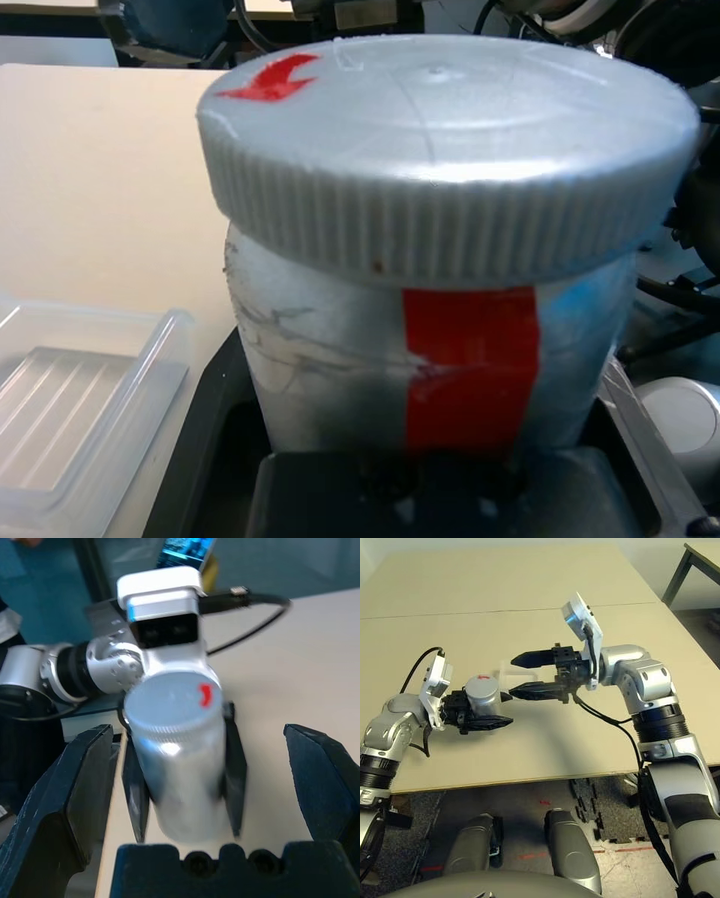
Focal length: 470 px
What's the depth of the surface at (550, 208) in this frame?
About 4.7 cm

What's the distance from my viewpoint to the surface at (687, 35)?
About 24.9 cm

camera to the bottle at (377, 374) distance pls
About 6.0 cm

